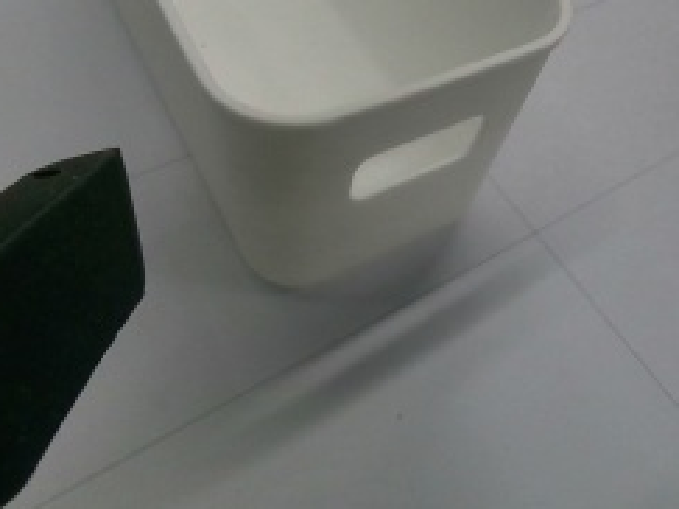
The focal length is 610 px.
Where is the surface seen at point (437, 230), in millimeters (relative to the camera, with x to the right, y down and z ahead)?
(37, -9, 224)

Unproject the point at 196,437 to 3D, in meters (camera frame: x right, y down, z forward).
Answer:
(-0.041, 0.054, 0.187)

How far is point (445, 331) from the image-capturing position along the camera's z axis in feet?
0.674

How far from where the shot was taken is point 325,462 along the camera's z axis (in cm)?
18.4

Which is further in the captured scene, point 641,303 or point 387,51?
point 387,51

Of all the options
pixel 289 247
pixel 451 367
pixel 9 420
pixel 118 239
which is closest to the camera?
pixel 9 420

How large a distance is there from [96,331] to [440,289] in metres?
0.147

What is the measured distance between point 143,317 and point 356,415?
7.6 cm

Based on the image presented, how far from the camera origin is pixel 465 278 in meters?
0.215

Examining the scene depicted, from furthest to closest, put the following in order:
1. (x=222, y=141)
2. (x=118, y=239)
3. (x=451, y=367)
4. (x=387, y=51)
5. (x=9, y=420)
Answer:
(x=387, y=51) > (x=451, y=367) > (x=222, y=141) > (x=118, y=239) > (x=9, y=420)

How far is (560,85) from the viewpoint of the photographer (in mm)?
265

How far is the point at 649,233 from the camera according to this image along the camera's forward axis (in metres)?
0.228

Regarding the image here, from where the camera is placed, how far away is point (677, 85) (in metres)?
0.269

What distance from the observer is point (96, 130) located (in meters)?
0.241

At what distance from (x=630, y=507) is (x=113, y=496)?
0.496ft

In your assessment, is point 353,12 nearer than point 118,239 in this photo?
No

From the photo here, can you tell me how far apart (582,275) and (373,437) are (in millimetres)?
98

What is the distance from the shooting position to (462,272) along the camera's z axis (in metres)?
0.217

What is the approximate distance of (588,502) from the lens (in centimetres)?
18.0

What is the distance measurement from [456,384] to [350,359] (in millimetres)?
35

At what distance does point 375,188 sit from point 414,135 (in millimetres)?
25

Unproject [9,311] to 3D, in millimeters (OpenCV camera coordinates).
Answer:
(-34, 6, 67)

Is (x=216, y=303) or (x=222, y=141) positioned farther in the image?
(x=216, y=303)
